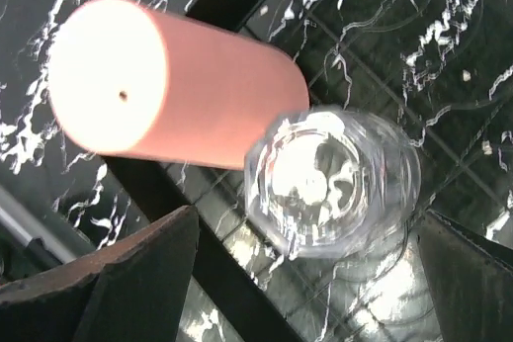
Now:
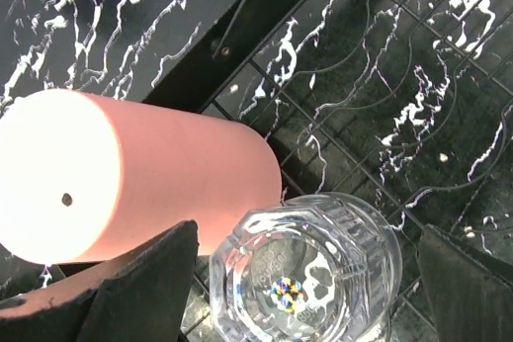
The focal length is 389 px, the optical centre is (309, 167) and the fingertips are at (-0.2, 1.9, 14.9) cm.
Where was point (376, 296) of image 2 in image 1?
[393, 196]
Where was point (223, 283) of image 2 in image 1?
[257, 179]
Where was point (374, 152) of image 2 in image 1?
[398, 73]
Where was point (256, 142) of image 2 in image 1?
[285, 62]
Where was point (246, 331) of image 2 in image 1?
[276, 219]
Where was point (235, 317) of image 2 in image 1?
[267, 208]
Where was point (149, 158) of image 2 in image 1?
[190, 66]
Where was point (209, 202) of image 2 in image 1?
[242, 109]
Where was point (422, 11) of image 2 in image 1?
out of view
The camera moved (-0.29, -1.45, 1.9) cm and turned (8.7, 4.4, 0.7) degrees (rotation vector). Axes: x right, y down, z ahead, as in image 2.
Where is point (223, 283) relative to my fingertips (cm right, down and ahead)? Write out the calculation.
In image 1: (257, 179)
Lens distortion: small
With the camera's turn undone = (257, 179) rotated by (-8.7, -4.4, -0.7) degrees = (226, 240)
Shift in y = 240 - 283 = -43 px
Pixels from centre = 240 - 167 = 73 px
Depth = (focal length × move down - pixels from centre × move ahead) / shift = (389 × (-1.45) - 73 × 1.9) / (-43) = (-564.05 - 138.7) / (-43) = -702.75 / (-43) = 16.3 cm
Right of the camera = (x - centre x) × depth / focal length = (223 - 309) × 16.3 / 389 = -3.6 cm
Down from the camera = (y - centre y) × depth / focal length = (283 - 167) × 16.3 / 389 = 4.9 cm
From the fingertips = (right, down, depth) - fingertips = (-3.6, 4.9, 16.3) - (-0.2, 1.9, 14.9) = (-3.4, 3.0, 1.4) cm
Between the fingers? no
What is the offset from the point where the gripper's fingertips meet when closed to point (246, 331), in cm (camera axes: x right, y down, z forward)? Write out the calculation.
In image 1: (276, 219)
Lens distortion: small
With the camera's turn undone = (276, 219) rotated by (-8.7, -4.4, -0.7) degrees = (245, 282)
Shift in y = 282 - 331 = -49 px
Pixels from centre = 282 - 167 = 115 px
Depth = (focal length × move down - pixels from centre × move ahead) / shift = (389 × (-1.45) - 115 × 1.9) / (-49) = (-564.05 - 218.5) / (-49) = -782.55 / (-49) = 16.0 cm
Right of the camera = (x - centre x) × depth / focal length = (246 - 309) × 16.0 / 389 = -2.6 cm
Down from the camera = (y - centre y) × depth / focal length = (331 - 167) × 16.0 / 389 = 6.7 cm
From the fingertips = (right, down, depth) - fingertips = (-2.6, 6.7, 16.0) - (-0.2, 1.9, 14.9) = (-2.4, 4.8, 1.1) cm
Between the fingers? no
